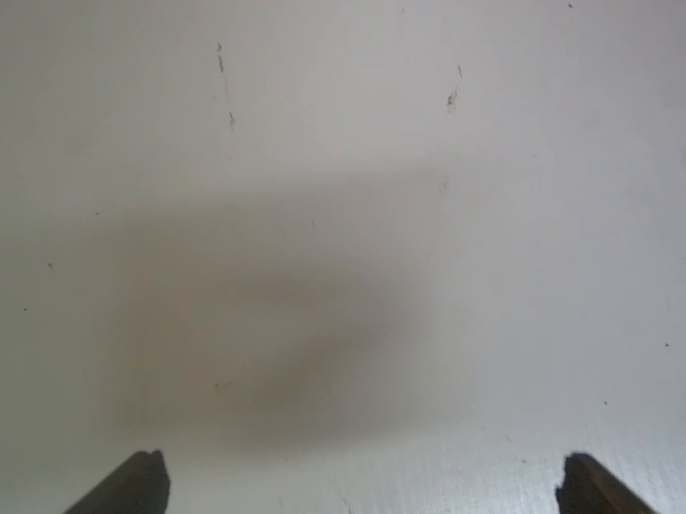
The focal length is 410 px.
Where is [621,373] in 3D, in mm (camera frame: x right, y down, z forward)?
(110, 43, 157)

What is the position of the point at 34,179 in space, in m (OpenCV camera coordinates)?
(-0.117, -0.028, 0.161)

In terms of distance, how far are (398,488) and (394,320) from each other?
0.057 m

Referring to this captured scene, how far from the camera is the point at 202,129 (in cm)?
16.4

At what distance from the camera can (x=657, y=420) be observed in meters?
0.155

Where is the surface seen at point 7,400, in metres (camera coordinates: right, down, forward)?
(-0.118, 0.047, 0.151)

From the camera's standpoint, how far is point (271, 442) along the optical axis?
5.97 inches

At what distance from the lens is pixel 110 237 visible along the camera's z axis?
15.9 cm

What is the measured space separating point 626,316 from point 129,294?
193 millimetres

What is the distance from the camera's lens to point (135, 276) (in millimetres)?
157

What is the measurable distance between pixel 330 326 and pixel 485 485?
0.260 ft

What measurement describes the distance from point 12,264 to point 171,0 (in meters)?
0.115

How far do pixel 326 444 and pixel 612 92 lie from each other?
0.595 ft

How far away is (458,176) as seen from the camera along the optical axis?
0.164 metres

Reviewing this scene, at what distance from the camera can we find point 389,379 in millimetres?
155

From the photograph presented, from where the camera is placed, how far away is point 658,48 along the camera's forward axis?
0.567 feet

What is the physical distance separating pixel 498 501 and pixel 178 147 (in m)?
0.175

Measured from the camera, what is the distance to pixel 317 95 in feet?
0.548
